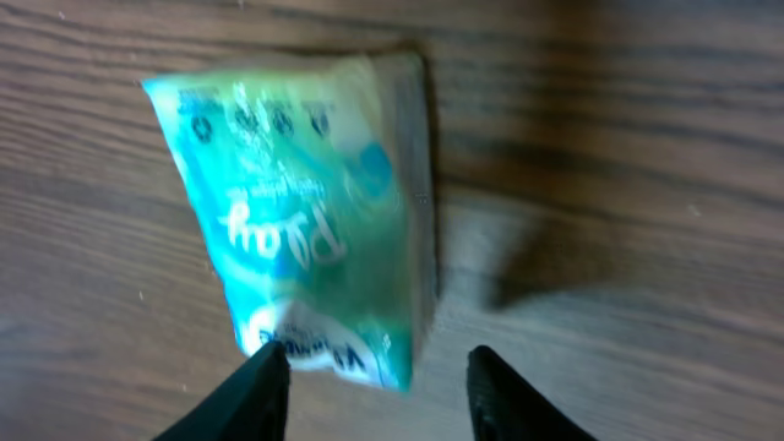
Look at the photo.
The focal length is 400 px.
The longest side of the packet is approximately 0.07 metres.
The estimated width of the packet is 0.05 metres.
